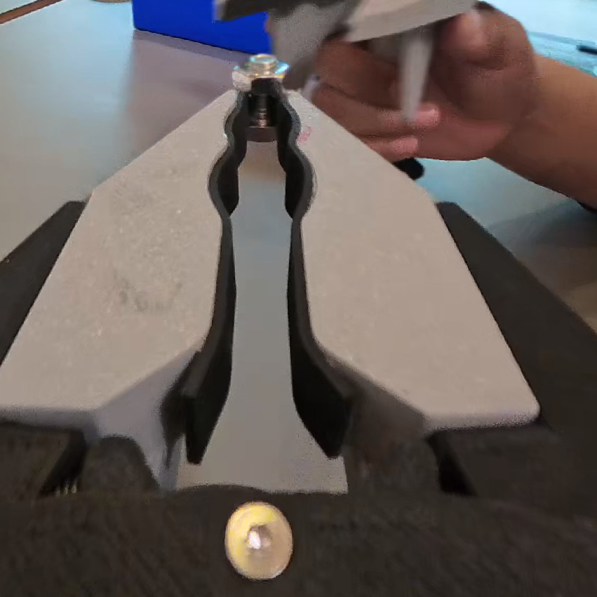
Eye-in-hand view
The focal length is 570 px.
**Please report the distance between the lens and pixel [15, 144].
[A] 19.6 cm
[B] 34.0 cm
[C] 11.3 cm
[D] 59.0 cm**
B

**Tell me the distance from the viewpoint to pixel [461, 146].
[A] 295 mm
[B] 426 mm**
A

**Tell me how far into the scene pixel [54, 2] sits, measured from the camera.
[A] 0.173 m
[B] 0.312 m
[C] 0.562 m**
C

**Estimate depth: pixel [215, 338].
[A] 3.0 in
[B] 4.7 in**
A

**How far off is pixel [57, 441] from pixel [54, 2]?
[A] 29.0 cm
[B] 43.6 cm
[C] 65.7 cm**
C

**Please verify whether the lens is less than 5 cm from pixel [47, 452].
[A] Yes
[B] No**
B

